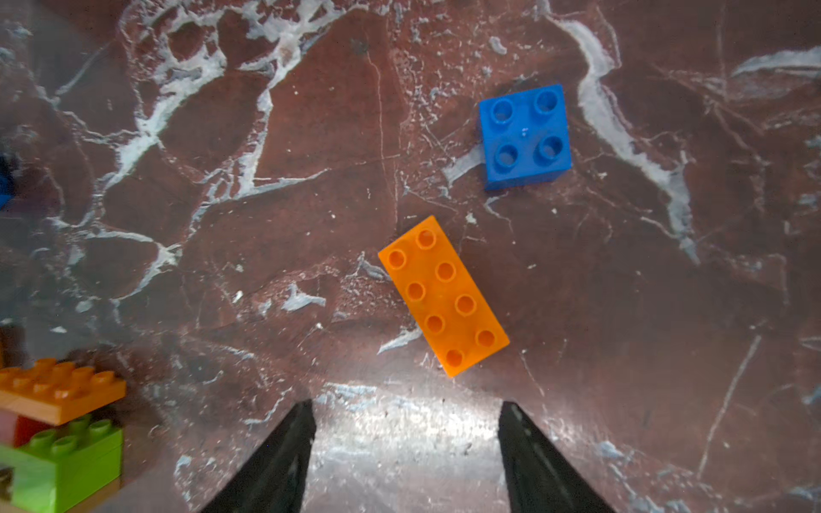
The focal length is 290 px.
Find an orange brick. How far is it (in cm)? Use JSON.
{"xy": [440, 293], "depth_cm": 12.6}
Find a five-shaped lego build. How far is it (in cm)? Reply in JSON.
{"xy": [64, 467], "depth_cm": 16.3}
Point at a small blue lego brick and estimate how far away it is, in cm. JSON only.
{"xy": [523, 120], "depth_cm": 11.6}
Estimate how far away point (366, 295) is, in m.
0.15
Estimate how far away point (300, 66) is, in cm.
15.4
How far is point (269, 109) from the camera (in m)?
0.16
